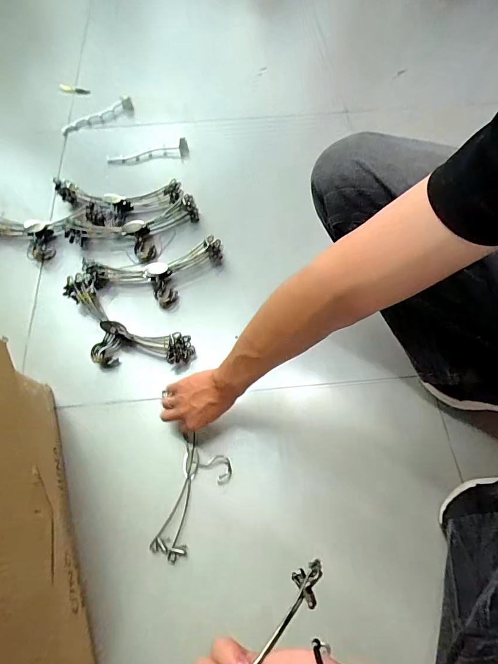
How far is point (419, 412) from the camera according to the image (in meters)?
0.657

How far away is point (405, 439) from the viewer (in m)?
0.645

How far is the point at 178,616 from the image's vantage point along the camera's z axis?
1.781 ft

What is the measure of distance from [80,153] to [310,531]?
116.2 cm

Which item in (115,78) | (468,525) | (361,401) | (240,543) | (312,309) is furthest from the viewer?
(115,78)

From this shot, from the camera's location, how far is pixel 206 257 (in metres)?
0.765

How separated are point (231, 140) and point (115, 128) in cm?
32.3

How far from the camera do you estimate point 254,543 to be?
586 mm

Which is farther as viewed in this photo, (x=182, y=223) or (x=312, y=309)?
(x=182, y=223)

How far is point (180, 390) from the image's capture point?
22.61 inches

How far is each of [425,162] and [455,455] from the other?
478 millimetres

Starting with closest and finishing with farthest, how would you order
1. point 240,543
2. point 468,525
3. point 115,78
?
point 468,525, point 240,543, point 115,78

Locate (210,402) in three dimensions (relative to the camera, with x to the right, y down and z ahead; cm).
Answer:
(-5.9, 10.7, 55.0)

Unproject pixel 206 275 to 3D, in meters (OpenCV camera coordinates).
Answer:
(-0.093, -0.124, 0.799)

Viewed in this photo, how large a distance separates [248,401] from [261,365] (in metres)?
0.236

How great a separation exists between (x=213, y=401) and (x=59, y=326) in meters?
0.420

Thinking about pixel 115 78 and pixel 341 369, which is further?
pixel 115 78

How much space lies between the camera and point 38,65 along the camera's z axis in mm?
1010

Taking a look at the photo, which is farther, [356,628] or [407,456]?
[407,456]

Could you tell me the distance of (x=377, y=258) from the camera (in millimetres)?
297

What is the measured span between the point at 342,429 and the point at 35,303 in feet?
2.250

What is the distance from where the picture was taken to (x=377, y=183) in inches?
17.77

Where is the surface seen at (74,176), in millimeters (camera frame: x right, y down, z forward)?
(-562, -501, 1165)
